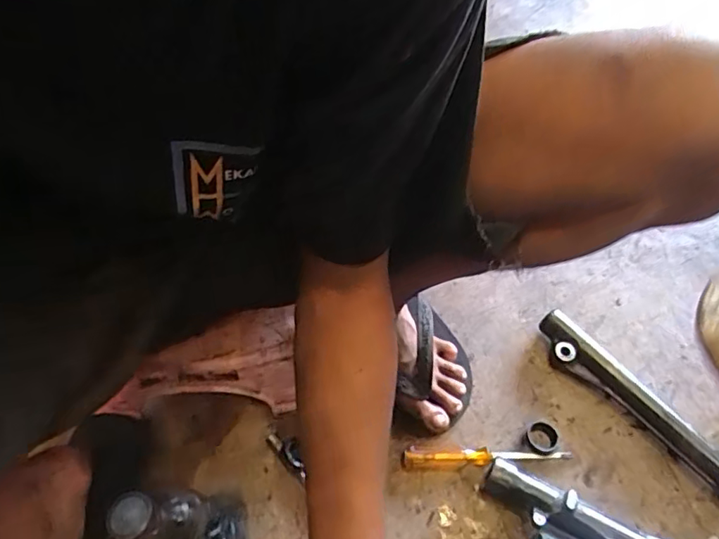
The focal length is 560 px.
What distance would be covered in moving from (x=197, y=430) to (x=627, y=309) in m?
0.567

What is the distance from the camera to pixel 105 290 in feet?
1.164

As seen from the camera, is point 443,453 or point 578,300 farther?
point 578,300

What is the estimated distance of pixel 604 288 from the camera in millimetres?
760

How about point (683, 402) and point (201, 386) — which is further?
point (683, 402)

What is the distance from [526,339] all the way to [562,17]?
777 millimetres

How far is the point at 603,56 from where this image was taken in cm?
32.7

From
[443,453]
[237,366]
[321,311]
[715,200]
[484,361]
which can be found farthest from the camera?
[484,361]

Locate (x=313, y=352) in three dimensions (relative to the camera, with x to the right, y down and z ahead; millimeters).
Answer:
(-33, 60, 409)

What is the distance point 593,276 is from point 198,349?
53.2 cm

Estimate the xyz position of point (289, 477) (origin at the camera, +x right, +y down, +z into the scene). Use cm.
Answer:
(-7.8, 23.3, 63.4)

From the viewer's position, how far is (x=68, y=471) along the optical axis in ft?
1.755

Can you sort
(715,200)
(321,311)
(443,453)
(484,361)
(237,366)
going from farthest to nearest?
(484,361), (443,453), (237,366), (321,311), (715,200)

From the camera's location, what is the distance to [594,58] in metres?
0.331

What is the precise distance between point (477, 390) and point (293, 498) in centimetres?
24.6

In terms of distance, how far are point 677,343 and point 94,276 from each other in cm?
67.0

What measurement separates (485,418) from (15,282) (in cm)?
51.4

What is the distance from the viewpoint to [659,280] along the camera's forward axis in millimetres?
766

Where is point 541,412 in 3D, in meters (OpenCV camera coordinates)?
(0.218, 0.172, 0.667)

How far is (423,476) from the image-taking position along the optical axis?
63.6 centimetres

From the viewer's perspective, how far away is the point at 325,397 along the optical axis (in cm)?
39.3

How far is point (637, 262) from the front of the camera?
78.8 centimetres
